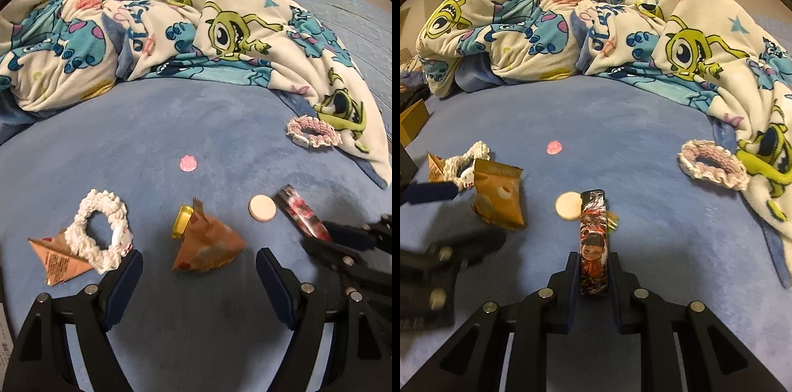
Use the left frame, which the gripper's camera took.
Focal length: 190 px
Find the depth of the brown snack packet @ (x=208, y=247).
Approx. 10.7 cm
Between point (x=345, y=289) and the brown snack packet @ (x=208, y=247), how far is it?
Approx. 9.4 cm
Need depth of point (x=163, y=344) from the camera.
Approx. 9.8 cm
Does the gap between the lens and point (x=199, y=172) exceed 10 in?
No
